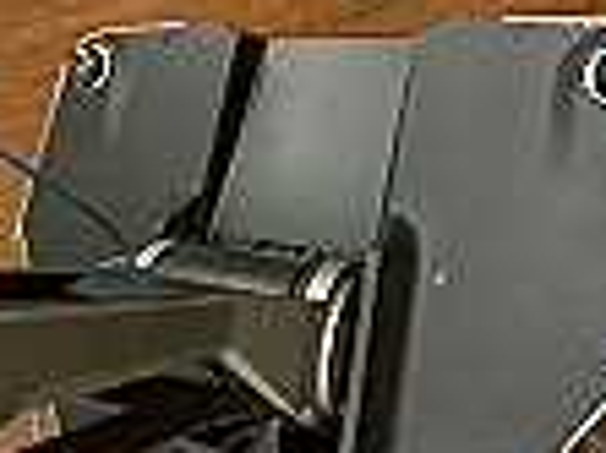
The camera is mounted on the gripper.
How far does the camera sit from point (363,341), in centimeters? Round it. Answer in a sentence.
The distance between the lens and point (363,341) is 37 centimeters.
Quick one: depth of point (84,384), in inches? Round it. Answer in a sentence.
The range from the camera to point (84,384) is 8 inches.
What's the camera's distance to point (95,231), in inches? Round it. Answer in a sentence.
The range from the camera to point (95,231) is 22 inches.
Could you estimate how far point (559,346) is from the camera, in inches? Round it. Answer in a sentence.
Point (559,346) has a depth from the camera of 15 inches.
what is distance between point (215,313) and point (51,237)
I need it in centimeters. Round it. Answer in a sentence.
In the real scene, point (215,313) and point (51,237) are separated by 40 centimeters, point to point.
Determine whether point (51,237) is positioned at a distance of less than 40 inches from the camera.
Yes
